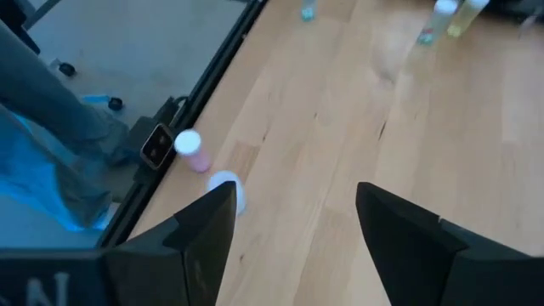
(1) Looking at the image, how far left or right of the fingertips is the tiny white-capped plastic bottle at (439, 21), in cm?
Solution: Approximately 23 cm right.
(2) The pink bottle at (188, 144): left or right of the hand?
Solution: Left, I think.
(3) how far do I still have to push forward to be even with the pink bottle at (188, 144)
Give it in cm.
Solution: 17 cm forward.
(4) How far does the arm still need to advance before the fingertips are even with the tiny white-capped plastic bottle at (439, 21), in cm?
Solution: It's 34 cm.
